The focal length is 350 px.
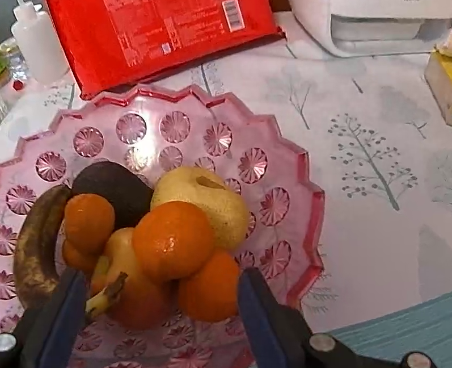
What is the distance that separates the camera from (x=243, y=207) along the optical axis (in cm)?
23.1

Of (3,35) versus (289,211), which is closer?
(289,211)

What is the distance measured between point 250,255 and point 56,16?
1.140 ft

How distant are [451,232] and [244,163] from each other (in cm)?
20.8

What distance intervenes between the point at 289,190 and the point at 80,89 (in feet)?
1.000

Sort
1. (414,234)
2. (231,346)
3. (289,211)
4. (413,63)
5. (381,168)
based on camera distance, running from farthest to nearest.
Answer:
(413,63) > (381,168) > (414,234) > (289,211) > (231,346)

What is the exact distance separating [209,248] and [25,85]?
461 mm

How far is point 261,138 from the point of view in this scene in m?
0.274

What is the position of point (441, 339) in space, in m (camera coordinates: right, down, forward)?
(0.176, 0.118, 0.215)

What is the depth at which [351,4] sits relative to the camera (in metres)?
0.364

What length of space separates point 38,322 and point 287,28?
0.536 metres

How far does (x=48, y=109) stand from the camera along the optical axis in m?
0.422

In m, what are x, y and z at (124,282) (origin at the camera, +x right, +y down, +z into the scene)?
(-0.054, 0.054, 0.178)

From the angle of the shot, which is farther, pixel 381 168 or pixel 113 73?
pixel 113 73

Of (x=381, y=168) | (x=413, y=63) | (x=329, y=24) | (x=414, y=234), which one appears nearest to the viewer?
(x=414, y=234)

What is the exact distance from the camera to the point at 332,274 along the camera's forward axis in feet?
0.853

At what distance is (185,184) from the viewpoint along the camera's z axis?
0.746 feet

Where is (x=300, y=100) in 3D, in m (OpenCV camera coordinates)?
(0.089, -0.095, 0.391)

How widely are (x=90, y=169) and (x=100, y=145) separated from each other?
0.169ft

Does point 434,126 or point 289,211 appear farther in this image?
point 434,126

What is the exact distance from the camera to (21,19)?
0.392 meters

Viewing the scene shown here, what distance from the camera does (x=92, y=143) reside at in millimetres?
309

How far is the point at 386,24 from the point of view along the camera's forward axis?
407 mm
